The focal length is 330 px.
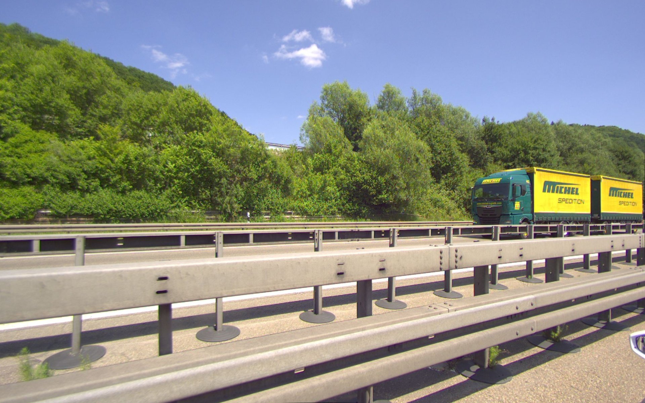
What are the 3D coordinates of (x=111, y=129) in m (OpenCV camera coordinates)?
(-12.52, -4.22, 19.39)

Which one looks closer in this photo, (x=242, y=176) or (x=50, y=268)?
(x=50, y=268)

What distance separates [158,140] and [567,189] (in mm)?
26718

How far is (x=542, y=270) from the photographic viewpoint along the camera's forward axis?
147 inches

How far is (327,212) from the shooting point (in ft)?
87.4

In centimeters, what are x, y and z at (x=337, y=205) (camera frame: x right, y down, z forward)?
(105, 11, 2727)

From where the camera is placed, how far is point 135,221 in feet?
53.1

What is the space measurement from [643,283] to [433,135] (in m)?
35.9

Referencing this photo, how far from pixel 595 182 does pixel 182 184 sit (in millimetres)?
29327

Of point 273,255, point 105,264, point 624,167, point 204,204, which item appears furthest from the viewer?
point 624,167

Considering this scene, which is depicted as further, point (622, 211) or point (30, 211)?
point (622, 211)

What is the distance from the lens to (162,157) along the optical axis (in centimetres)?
2002

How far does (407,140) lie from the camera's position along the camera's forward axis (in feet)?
92.0

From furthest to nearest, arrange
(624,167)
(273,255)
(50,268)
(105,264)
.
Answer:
(624,167) → (273,255) → (105,264) → (50,268)

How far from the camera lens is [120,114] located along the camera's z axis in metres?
21.9

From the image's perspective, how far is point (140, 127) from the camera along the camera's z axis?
25.5m

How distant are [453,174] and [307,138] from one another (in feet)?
54.3

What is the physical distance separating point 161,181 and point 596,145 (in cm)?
7388

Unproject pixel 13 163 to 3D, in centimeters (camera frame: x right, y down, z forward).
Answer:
(-1562, -195, 1657)

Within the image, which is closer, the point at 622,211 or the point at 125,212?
the point at 125,212

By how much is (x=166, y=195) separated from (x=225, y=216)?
148 inches

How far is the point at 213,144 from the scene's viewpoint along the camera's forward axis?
879 inches

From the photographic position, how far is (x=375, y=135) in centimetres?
2825
